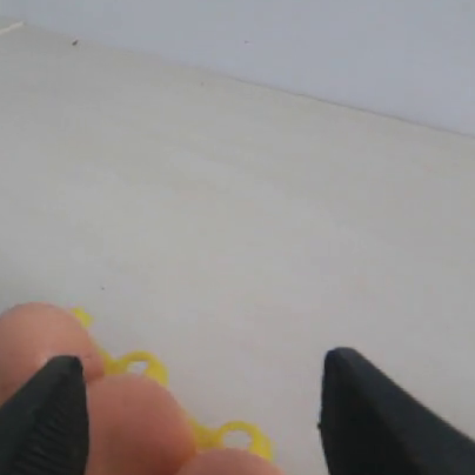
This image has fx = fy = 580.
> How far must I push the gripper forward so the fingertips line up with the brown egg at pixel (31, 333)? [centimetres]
7.4 centimetres
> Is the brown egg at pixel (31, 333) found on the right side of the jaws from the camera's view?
no
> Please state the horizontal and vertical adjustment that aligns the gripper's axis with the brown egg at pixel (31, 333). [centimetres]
5.7 centimetres to the left, 2.7 centimetres down
